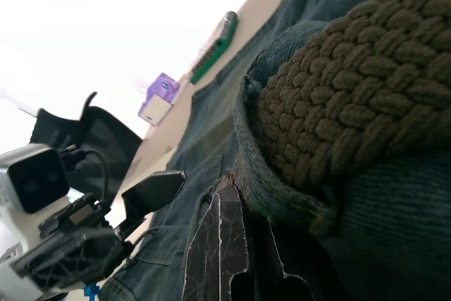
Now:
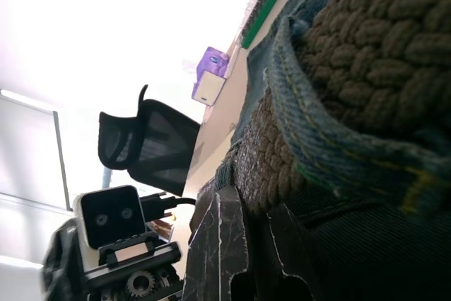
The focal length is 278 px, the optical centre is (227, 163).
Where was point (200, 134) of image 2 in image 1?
[140, 149]
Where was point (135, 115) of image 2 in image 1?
[77, 118]
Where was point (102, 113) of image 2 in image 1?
[42, 110]
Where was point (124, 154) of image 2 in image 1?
hidden
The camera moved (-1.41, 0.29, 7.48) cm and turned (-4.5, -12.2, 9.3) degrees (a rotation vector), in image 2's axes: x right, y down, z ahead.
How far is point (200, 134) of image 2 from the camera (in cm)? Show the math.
In image 1: (140, 149)
Lens distortion: small
With the camera's turn undone = (140, 149) rotated by (4.5, 12.2, -9.3) degrees = (199, 137)
Disparity in y = 137 - 134 = 3 px, too small to triangulate
Depth by eye ≈ 79.5 cm
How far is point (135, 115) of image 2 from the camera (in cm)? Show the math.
In image 1: (77, 118)
Lens distortion: small
With the camera's turn undone = (77, 118) rotated by (4.5, 12.2, -9.3) degrees = (139, 119)
Disparity in x = 139 - 135 = 4 px, too small to triangulate
Depth by eye ≈ 100.4 cm
